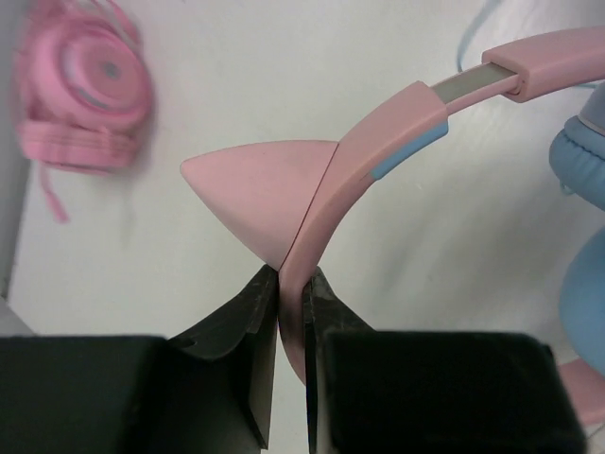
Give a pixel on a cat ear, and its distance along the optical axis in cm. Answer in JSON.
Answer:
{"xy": [250, 184], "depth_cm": 11.9}

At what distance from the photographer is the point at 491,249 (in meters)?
0.290

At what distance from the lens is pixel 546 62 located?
9.4 centimetres

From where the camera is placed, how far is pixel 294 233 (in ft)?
0.387

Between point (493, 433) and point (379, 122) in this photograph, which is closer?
point (493, 433)

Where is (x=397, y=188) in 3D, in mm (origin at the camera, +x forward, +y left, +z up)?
(313, -78, 36)

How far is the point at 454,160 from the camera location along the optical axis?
290 millimetres

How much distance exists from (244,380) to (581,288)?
6.35 inches

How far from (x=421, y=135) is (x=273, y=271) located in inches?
2.70

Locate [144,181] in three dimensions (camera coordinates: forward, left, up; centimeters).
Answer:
(43.6, 19.1, 6.0)

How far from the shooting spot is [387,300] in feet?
1.094

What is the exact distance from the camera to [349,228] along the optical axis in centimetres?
33.7

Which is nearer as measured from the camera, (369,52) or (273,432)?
(369,52)

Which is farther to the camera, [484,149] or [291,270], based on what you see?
[484,149]

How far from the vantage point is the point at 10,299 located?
0.612 meters

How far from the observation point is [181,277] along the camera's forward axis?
43.6 cm

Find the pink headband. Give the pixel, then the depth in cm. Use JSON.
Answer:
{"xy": [378, 160], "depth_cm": 10.2}

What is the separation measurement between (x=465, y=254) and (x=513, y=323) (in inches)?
2.59

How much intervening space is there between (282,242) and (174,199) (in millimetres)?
335
